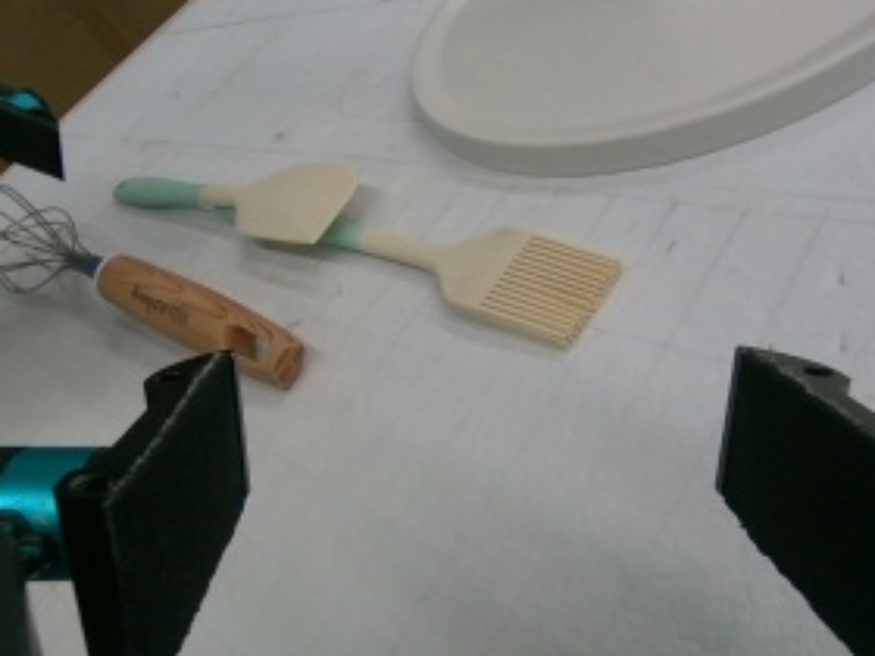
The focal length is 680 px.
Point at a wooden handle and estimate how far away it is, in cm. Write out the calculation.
Position in the image: (204, 320)
Edge pixels: (187, 346), (213, 292)
Size in the image = √((213 − 187)² + (346 − 292)²) = 60 px
Actual size ≈ 2.1 cm
Distance from the camera = focal length × actual size / size in the image = 680 × 2.1 / 60 = 23.8 cm
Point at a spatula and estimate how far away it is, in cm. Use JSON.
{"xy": [285, 207], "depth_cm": 26.0}
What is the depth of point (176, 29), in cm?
55.6
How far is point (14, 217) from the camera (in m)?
0.451
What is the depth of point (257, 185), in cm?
28.3
